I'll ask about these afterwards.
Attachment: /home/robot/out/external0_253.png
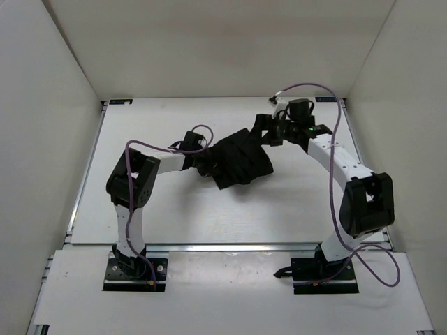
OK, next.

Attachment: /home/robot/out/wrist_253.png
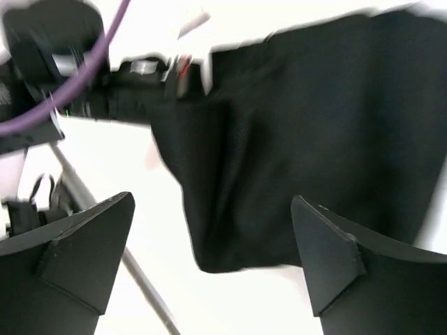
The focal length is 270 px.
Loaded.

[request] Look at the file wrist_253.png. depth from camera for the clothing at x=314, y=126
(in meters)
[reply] 0.288 m.
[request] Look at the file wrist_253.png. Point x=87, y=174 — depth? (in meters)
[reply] 0.575 m.
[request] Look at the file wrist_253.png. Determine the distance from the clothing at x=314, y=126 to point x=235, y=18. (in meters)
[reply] 0.181 m.
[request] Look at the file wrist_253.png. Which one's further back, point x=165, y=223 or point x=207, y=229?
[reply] Point x=165, y=223.
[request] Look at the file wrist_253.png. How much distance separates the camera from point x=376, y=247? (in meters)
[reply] 0.079 m.
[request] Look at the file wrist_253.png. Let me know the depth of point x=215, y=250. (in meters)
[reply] 0.326 m.
